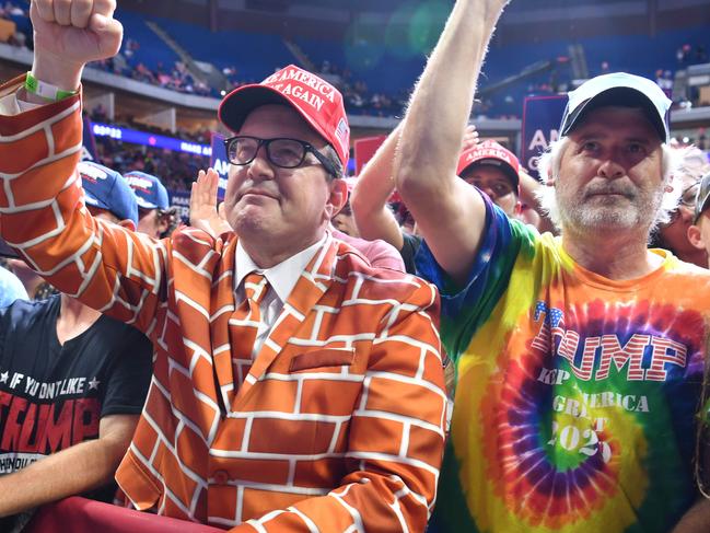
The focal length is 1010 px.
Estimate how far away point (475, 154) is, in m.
2.469
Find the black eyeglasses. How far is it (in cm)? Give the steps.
Position in the image: (274, 152)
Endpoints: (224, 146), (332, 163)
Span in pixels = sqrt((332 - 224)^2 + (163 - 146)^2) = 109 px
Real span: about 17.1 cm
Depth = focal length * real span / span in pixels = 1010 * 17.1 / 109 = 158.4 cm
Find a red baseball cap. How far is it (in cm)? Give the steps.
Position in the image: (299, 99)
Endpoints: (232, 91), (347, 117)
Span in pixels = sqrt((347 - 232)^2 + (117 - 91)^2) = 118 px
Real span: about 18.9 cm
Depth = focal length * real span / span in pixels = 1010 * 18.9 / 118 = 161.8 cm
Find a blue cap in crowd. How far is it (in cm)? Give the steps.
Position in the image: (107, 190)
Endpoints: (79, 163), (137, 219)
Span in pixels = sqrt((137 - 79)^2 + (219 - 163)^2) = 81 px
Real span: about 15.3 cm
Depth = focal length * real span / span in pixels = 1010 * 15.3 / 81 = 190.8 cm
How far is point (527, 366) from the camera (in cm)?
154.9
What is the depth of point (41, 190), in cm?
142.0
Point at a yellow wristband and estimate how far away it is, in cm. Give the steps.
Position in the image: (46, 90)
Endpoints: (25, 82), (72, 95)
Span in pixels = sqrt((72 - 25)^2 + (95 - 82)^2) = 49 px
Real span: about 6.8 cm
Depth = focal length * real span / span in pixels = 1010 * 6.8 / 49 = 140.2 cm
